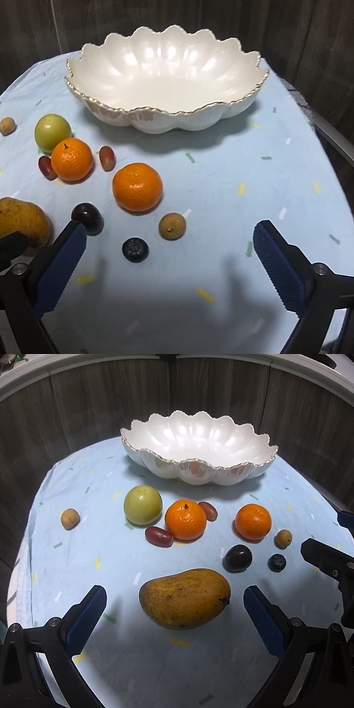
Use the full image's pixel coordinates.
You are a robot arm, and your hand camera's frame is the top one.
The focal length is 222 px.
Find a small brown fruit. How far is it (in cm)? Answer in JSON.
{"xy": [172, 226], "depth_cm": 17.2}
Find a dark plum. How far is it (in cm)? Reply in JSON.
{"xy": [87, 216], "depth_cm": 17.2}
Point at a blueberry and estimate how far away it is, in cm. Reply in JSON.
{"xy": [134, 249], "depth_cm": 16.4}
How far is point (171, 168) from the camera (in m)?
0.234
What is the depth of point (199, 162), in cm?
23.9
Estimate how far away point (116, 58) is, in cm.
35.5
